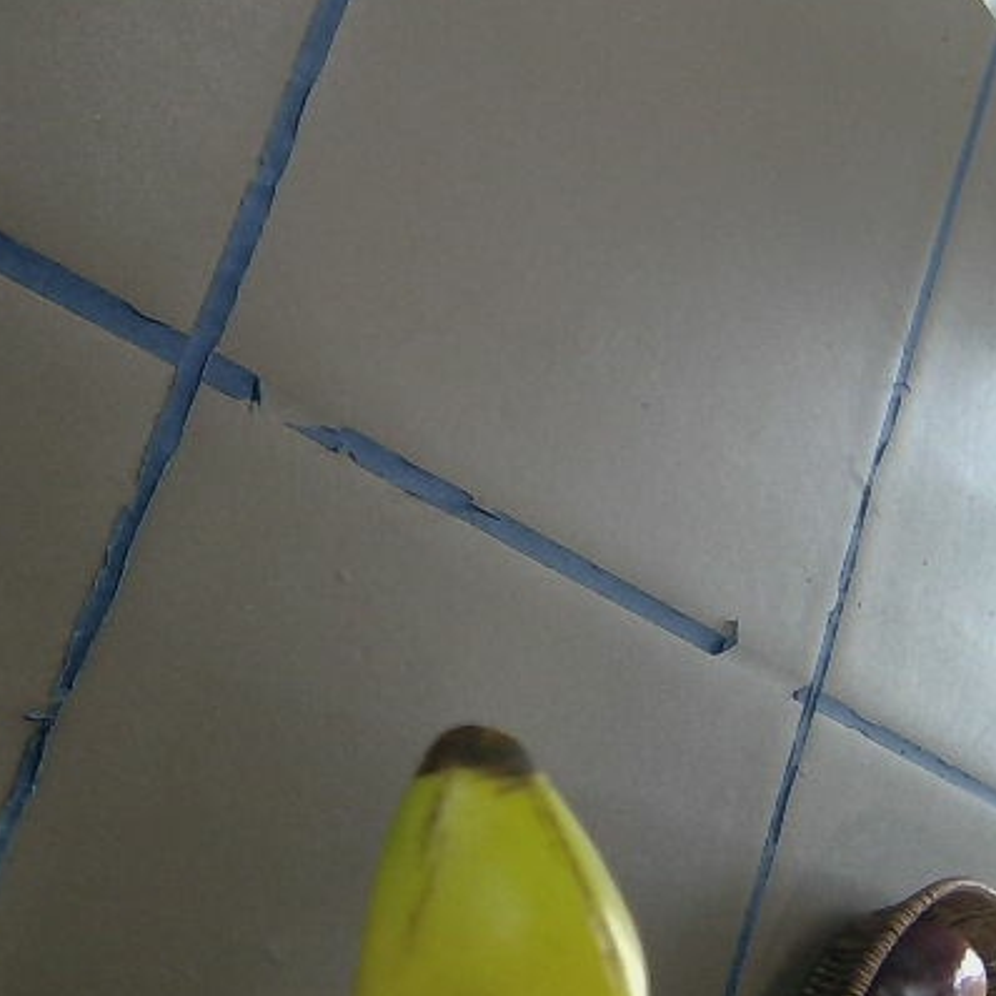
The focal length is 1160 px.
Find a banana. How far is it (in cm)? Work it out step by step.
Position in the image: (504, 962)
Edges: (371, 905), (624, 905)
Size in pixels = 624 − 371 = 253 px
Real size ≈ 2.8 cm
Depth = focal length × real size / size in pixels = 1160 × 2.8 / 253 = 12.8 cm
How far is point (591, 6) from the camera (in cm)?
44.2
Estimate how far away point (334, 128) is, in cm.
37.0
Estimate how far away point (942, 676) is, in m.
0.687
